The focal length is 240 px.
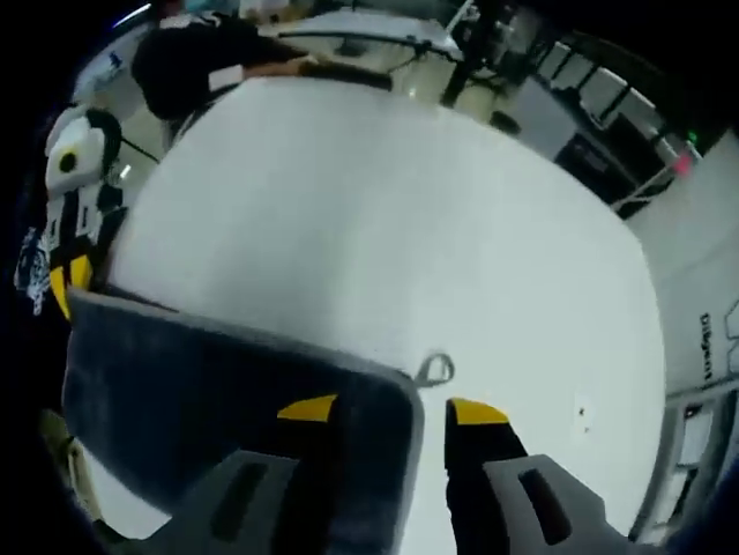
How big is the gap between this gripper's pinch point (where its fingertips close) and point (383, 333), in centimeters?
6.5

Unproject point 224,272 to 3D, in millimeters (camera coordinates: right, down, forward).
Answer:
(-134, -13, 172)

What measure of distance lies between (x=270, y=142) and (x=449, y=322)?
0.925 ft

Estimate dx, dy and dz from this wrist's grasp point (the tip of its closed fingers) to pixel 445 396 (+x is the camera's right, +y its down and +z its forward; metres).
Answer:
(0.037, 0.032, 0.053)

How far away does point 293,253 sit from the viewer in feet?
0.63

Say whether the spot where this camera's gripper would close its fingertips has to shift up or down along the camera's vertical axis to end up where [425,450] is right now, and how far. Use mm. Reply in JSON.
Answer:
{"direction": "down", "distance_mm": 73}

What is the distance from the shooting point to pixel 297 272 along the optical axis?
0.19 meters

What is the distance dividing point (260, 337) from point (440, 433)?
0.516 feet

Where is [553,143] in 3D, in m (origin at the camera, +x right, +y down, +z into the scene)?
(1.359, -1.165, 1.380)

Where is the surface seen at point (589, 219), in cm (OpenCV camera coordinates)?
(42.3, -14.3, 36.3)

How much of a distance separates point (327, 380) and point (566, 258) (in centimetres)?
34.5

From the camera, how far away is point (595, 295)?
28.1cm

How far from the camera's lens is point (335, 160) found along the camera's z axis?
0.794 ft

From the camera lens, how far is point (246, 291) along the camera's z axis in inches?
6.78

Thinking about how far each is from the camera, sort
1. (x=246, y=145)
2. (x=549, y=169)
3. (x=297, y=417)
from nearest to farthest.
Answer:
(x=297, y=417) < (x=246, y=145) < (x=549, y=169)

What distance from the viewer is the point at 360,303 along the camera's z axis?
0.631 feet

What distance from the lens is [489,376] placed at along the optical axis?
0.641 ft

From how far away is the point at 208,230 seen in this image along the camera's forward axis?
18.0cm

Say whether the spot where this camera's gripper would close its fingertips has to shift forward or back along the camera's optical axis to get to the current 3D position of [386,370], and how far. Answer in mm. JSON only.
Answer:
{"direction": "forward", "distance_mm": 40}

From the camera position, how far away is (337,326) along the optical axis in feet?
0.60

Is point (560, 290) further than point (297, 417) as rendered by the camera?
Yes

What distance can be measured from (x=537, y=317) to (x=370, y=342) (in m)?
0.19

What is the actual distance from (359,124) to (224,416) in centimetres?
35.6

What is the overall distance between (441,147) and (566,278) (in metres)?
0.25

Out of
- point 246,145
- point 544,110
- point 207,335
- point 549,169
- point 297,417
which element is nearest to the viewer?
point 297,417

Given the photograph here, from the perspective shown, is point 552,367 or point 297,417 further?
point 552,367

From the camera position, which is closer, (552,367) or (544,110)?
(552,367)
